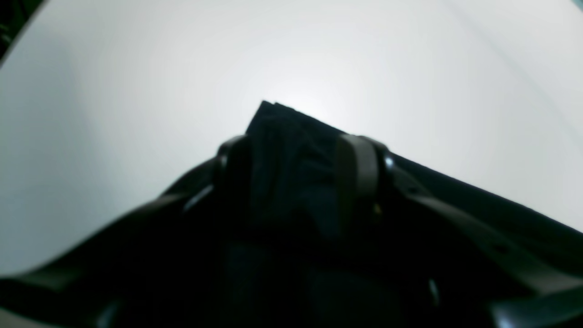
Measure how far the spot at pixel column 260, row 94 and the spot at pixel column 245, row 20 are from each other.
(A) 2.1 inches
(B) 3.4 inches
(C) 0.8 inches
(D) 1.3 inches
B
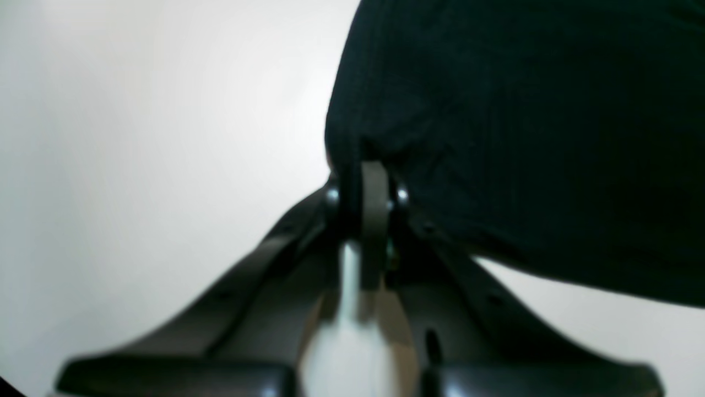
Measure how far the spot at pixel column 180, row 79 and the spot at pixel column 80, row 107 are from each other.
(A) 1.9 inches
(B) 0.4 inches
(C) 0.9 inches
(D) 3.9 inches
A
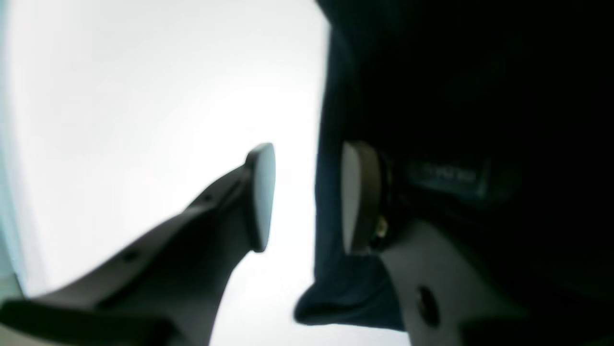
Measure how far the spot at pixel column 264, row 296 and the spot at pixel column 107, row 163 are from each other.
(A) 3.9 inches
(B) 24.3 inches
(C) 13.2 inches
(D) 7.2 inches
D
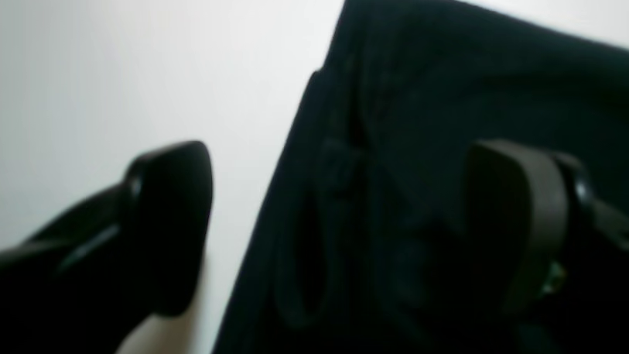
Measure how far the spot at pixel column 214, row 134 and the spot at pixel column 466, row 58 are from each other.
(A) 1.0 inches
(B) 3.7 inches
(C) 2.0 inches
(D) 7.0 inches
B
